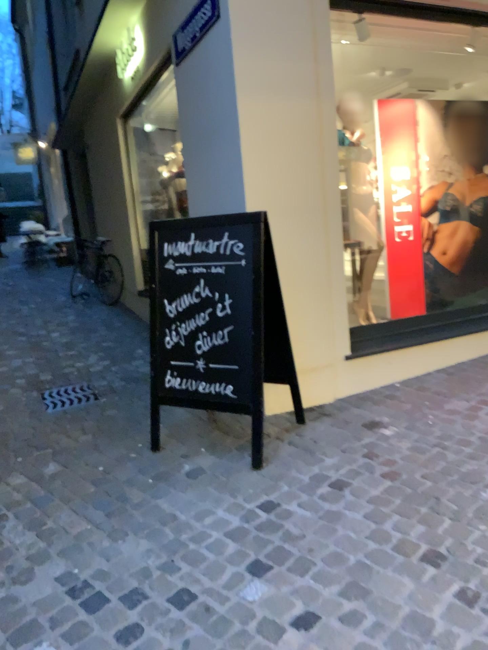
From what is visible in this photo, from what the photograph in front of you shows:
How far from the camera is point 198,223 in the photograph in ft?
9.11

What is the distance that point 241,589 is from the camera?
1804mm

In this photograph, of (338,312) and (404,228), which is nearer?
(338,312)

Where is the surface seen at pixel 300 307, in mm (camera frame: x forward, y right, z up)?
(3309, 346, 65)

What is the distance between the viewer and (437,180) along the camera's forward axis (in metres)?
4.65

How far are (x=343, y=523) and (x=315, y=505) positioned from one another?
0.17 m

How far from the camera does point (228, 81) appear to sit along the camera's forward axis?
10.1 ft

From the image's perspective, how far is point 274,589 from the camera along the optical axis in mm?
1789

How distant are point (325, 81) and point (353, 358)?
171 centimetres

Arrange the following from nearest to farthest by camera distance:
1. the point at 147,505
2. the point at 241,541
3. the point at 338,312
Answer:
the point at 241,541
the point at 147,505
the point at 338,312

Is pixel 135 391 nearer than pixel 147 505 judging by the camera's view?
No

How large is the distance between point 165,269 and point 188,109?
154 cm

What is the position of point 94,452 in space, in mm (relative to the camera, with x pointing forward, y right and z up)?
(2979, -814, -734)

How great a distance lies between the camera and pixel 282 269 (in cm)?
322

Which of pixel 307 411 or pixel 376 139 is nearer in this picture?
pixel 307 411

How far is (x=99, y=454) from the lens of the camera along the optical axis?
2.94 m

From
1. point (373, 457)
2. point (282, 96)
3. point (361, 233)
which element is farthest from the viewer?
point (361, 233)

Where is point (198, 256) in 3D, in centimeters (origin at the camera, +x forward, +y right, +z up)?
(277, -23, 31)

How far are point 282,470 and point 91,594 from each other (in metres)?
1.04

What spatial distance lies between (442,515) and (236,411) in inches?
41.1

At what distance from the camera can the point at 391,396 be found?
11.4ft

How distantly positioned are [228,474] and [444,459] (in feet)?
3.34

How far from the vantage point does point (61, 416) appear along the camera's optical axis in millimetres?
3539
